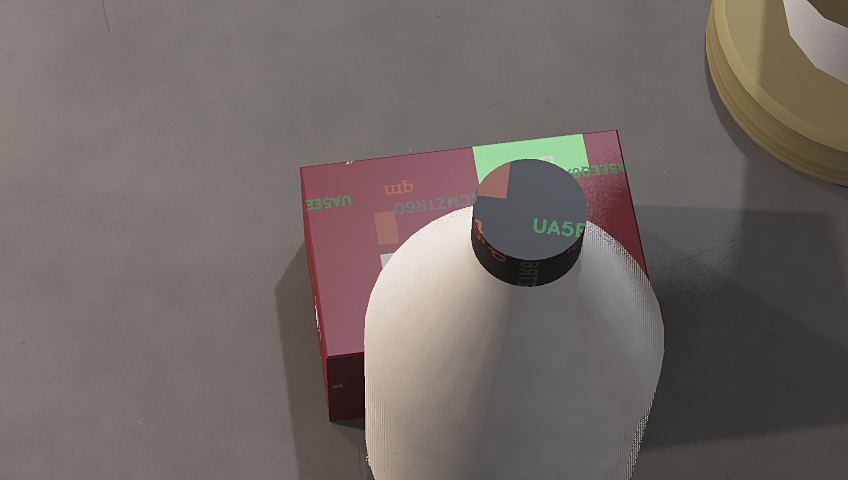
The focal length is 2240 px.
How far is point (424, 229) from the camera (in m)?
0.665
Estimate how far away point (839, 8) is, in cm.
84.8
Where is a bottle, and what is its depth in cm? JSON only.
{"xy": [511, 342], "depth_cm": 61.0}
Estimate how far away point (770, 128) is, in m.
0.933
